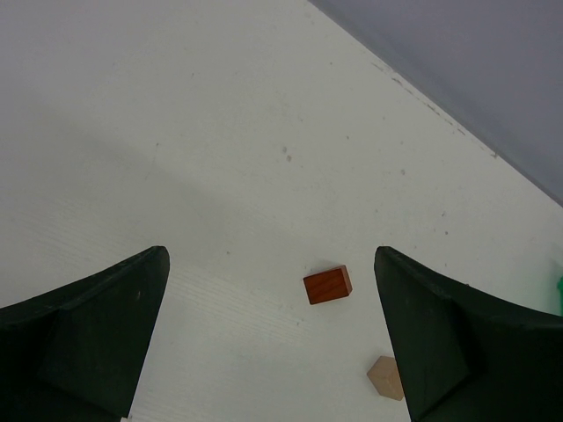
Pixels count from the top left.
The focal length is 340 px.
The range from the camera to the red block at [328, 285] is 36.2 centimetres.
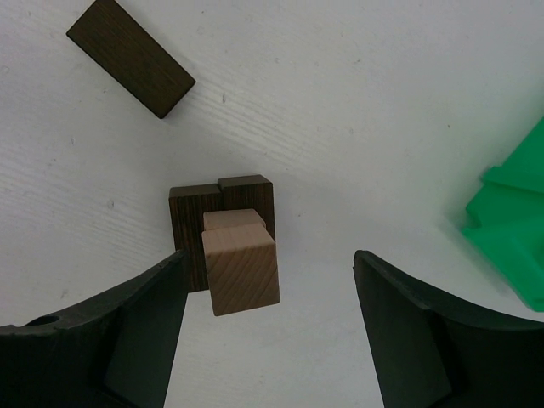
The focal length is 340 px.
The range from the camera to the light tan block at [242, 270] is 14.0 centimetres.
